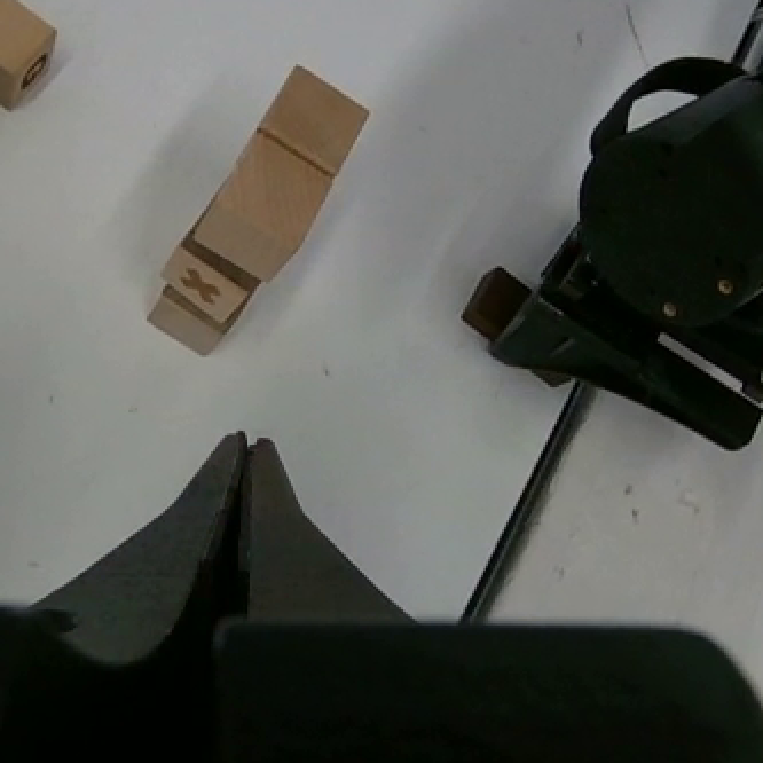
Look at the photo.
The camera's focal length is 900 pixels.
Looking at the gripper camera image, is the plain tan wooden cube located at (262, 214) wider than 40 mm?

No

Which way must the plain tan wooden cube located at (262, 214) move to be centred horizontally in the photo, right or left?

right

